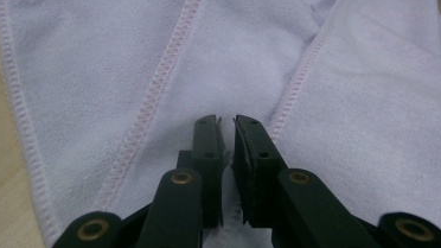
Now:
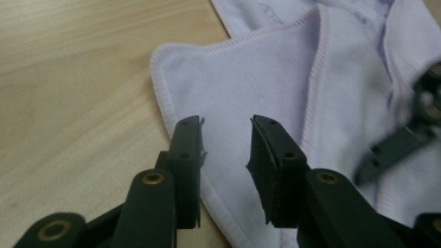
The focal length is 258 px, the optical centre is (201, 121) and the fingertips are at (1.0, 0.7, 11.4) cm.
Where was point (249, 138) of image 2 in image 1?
[233, 139]
